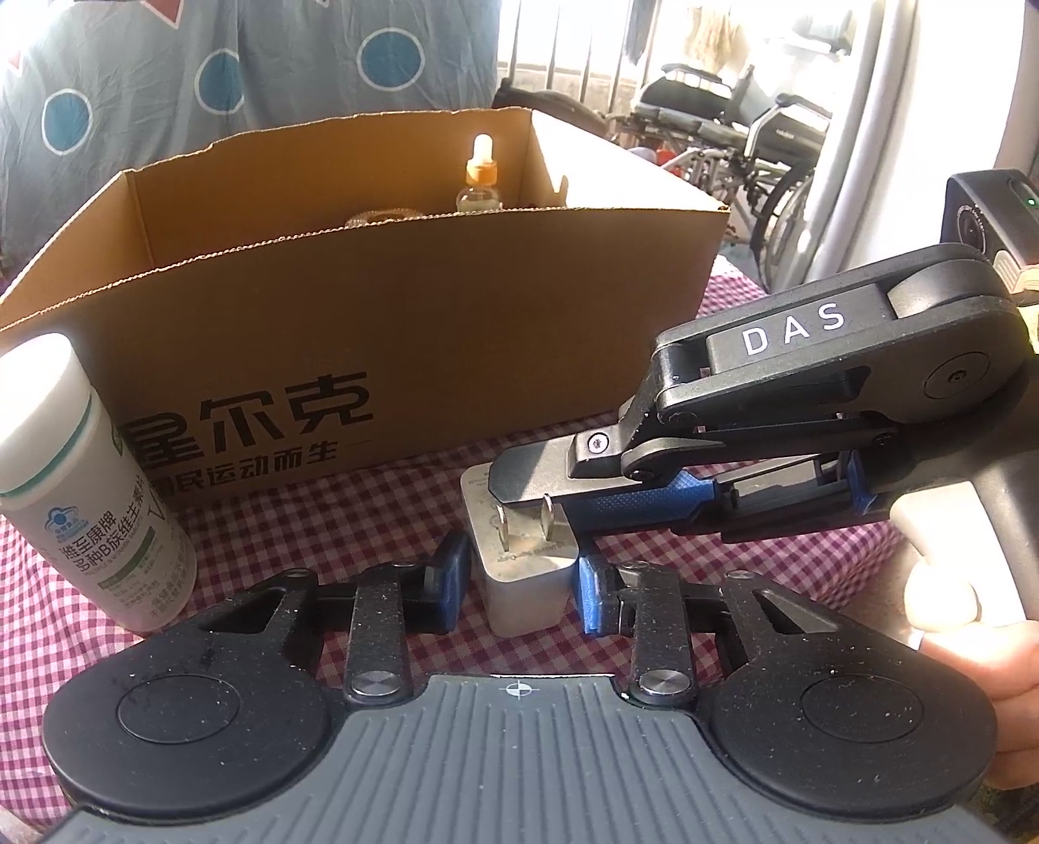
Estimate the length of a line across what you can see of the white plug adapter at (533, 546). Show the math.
Physical span ≈ 2.5 cm
Opposite edges: (477, 553), (575, 541)
Apparent span = √((575 - 477)² + (553 - 541)²) = 99 px
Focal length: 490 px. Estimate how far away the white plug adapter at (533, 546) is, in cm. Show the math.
Depth = focal length × physical span / apparent span = 490 × 2.5 / 99 = 12.4 cm
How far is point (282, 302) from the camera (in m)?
0.13
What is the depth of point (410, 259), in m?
0.14
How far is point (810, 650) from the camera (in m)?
0.06
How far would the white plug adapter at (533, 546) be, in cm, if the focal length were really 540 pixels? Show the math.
Depth = focal length × physical span / apparent span = 540 × 2.5 / 99 = 13.6 cm
